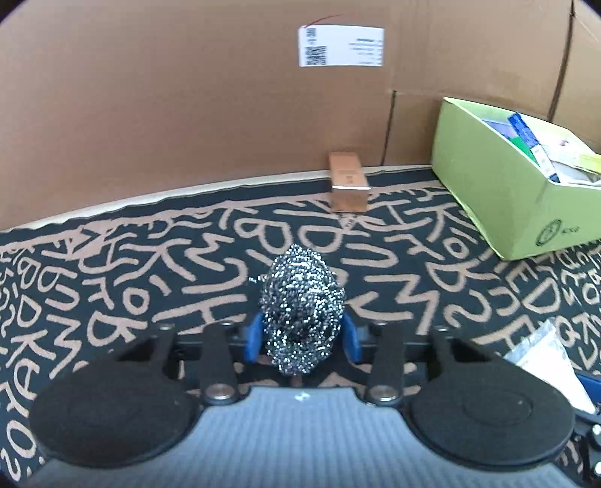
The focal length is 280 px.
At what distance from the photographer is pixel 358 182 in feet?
0.753

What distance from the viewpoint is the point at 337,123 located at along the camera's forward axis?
0.261 meters

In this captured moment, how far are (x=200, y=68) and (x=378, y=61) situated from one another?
0.162 meters

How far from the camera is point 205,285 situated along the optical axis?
0.182m

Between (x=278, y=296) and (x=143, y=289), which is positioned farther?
(x=143, y=289)

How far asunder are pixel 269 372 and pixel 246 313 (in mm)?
42

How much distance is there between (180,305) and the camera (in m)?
0.169

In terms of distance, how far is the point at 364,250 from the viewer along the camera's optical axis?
0.207 metres

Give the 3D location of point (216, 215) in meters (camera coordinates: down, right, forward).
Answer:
(-0.025, -0.073, 0.233)

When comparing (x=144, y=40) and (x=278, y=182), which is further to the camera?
(x=278, y=182)

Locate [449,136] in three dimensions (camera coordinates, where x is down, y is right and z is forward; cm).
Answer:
(-11.4, 15.6, 24.9)

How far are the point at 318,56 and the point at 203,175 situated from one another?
0.163m

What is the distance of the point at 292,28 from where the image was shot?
0.604ft

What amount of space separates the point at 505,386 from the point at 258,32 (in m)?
0.265

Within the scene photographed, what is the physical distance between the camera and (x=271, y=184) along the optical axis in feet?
0.899

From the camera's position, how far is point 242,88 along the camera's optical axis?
0.216 m

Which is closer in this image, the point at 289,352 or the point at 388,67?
the point at 289,352

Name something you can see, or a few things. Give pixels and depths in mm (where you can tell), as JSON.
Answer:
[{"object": "shiny wire scourer", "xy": [302, 316]}, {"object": "patterned counter", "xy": [112, 284], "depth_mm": 177}]
